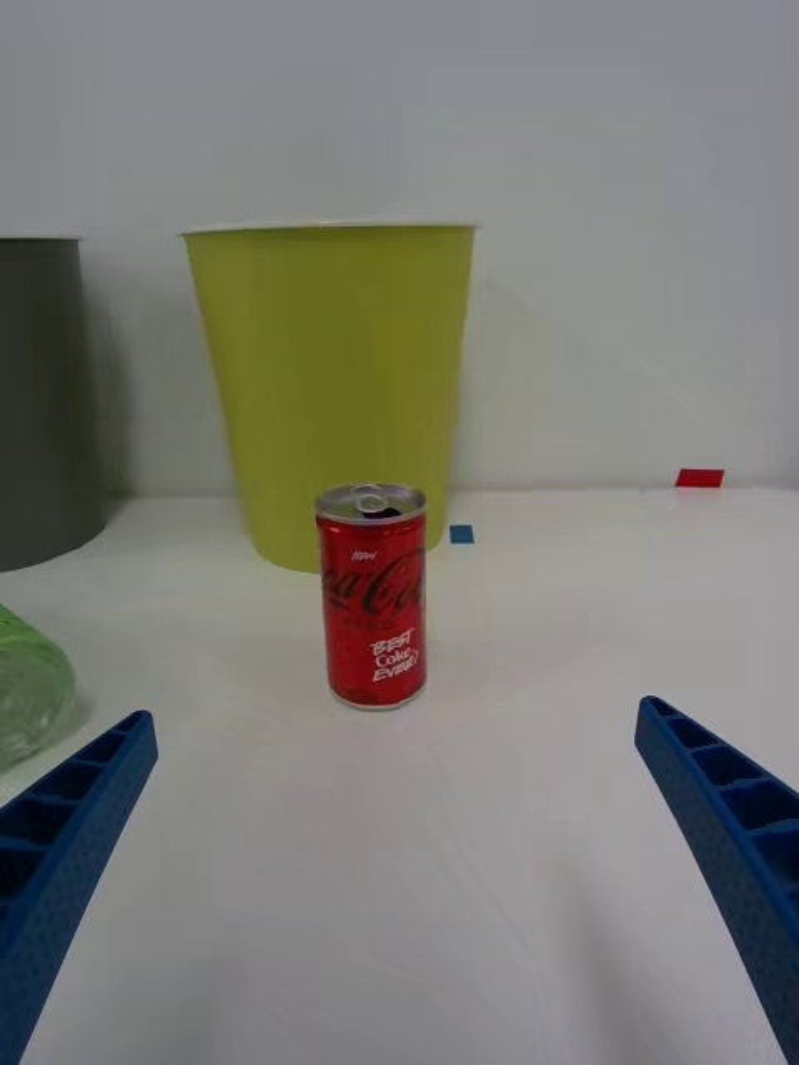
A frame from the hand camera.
Question: length the red can please
No need to be exact.
Answer: Maybe 11 centimeters.

Question: Planning a pinch grasp: is the red can narrower than the 9.1 centimeters finger gap? Return a boolean.
Answer: true

Question: From the camera, how far is the red can? No need to be exact.
Answer: Close to 30 centimeters.

